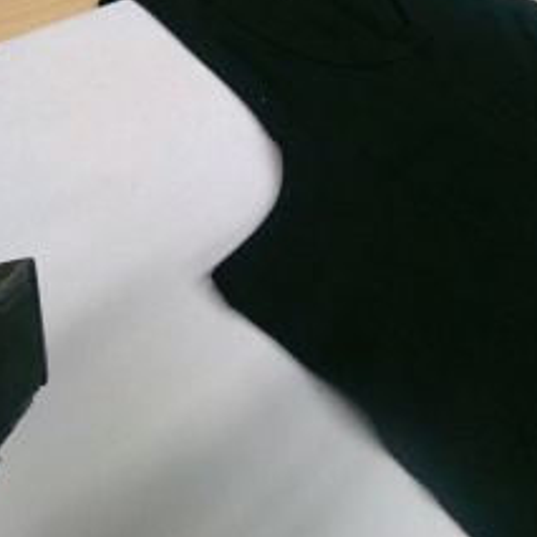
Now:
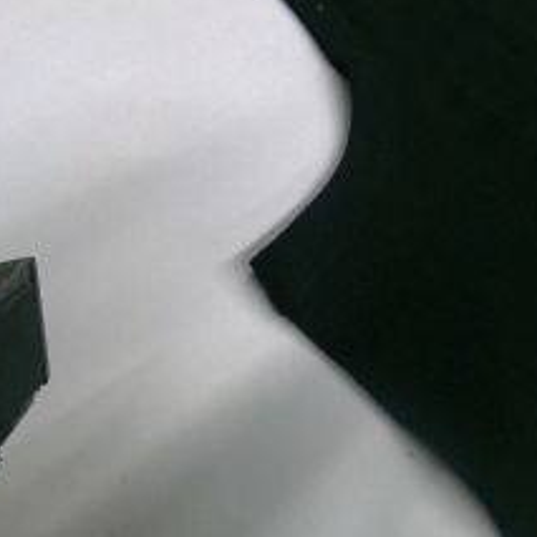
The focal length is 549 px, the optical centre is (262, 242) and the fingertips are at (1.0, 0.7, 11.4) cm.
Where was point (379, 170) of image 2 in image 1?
[301, 209]
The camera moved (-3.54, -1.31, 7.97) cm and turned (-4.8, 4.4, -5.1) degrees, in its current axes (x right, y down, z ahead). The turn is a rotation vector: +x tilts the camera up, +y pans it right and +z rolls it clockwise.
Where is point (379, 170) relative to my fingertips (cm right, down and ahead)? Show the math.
Match in image 1: (301, 209)
Lens distortion: small
Corrected for the turn = (301, 209) rotated by (4.8, -4.4, 5.1) degrees = (264, 164)
Disparity in x = 264 - 379 = -115 px
Pixels from centre = 264 - 262 = 2 px
Depth = (focal length * move right - pixels from centre * move ahead) / disparity = (549 * (-3.54) - 2 * 7.97) / (-115) = (-1943.46 - 15.94) / (-115) = -1959.4 / (-115) = 17.0 cm
Right of the camera = (x - centre x) * depth / focal length = (379 - 262) * 17.0 / 549 = 3.6 cm
Down from the camera = (y - centre y) * depth / focal length = (170 - 242) * 17.0 / 549 = -2.2 cm
From the fingertips = (right, down, depth) - fingertips = (3.6, -2.2, 17.0) - (1.0, 0.7, 11.4) = (2.6, -2.9, 5.6) cm
Between the fingers? no
